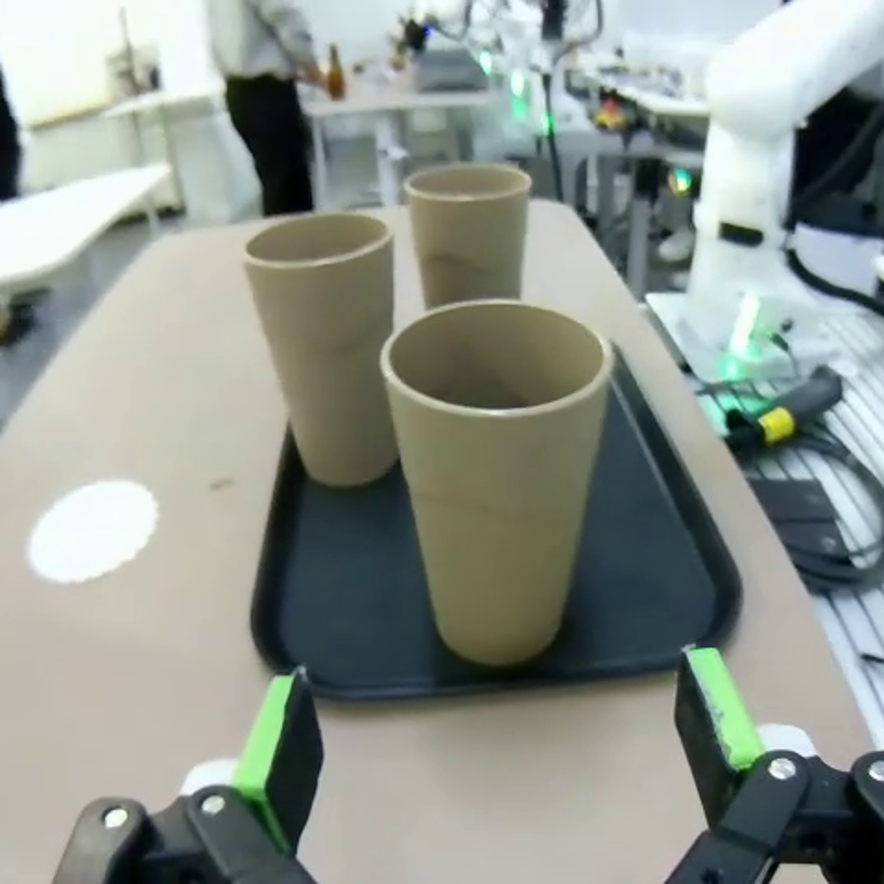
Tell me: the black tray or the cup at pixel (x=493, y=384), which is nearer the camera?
cup

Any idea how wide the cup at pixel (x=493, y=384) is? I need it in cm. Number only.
7.3

